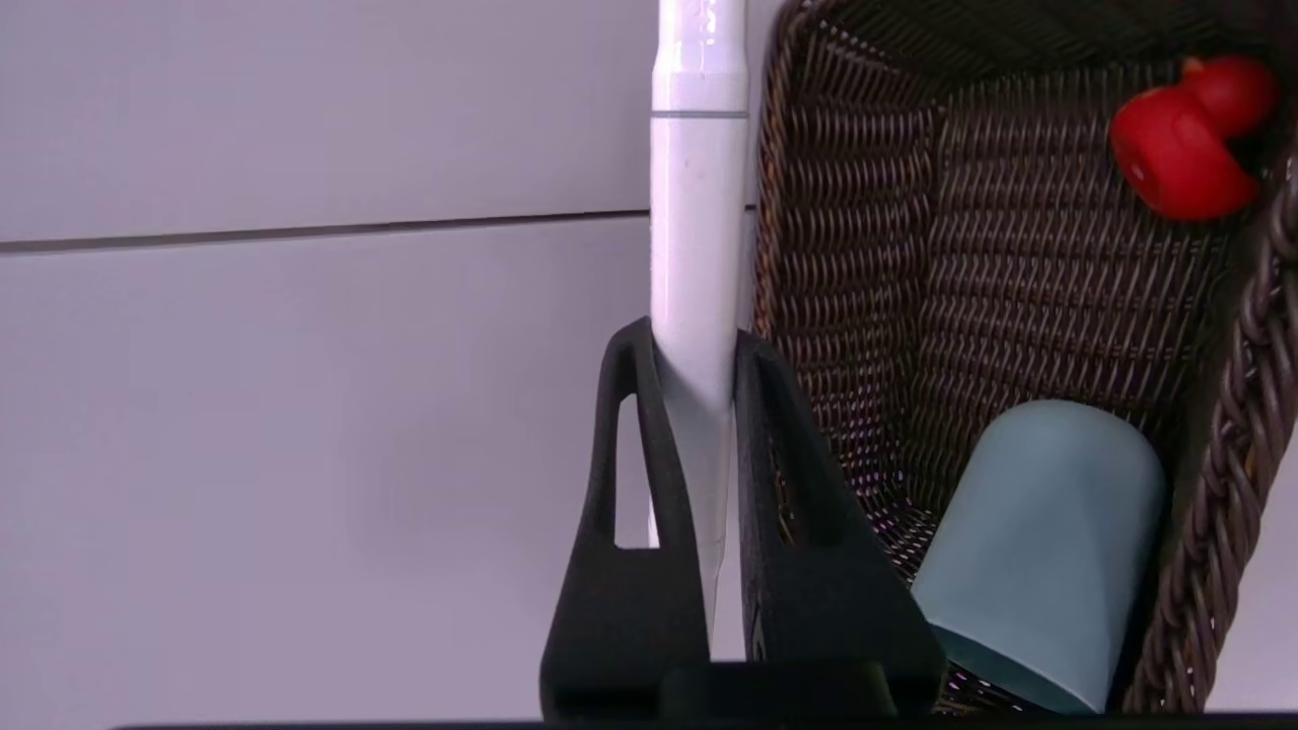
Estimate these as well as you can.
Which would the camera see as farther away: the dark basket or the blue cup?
I'd go with the dark basket.
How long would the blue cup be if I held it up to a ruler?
About 4.6 inches.
